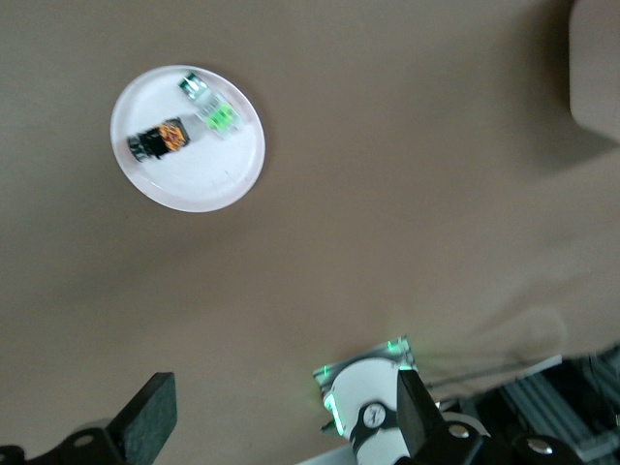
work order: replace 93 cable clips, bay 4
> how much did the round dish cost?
can't tell from the photo
> Let me check the distance from the plate at column 199, row 184 to the spot at column 160, row 140. (Unit: cm) A rough figure will do. Return JSON.
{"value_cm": 8}
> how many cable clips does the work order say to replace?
93 cable clips
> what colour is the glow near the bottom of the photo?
green
> Looking at this photo, what's the depth of the spot at column 387, row 210 (cm)? A rough figure will do. Return JSON.
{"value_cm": 58}
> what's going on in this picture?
two small items, one dark with an orange patch and one mostly clear, sit on a pale round plate on a plain beige surface, with some machine parts along the bottom edge.
> The spot at column 160, row 140 is how far from the camera (cm)? A rough figure will do. Return JSON.
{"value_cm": 46}
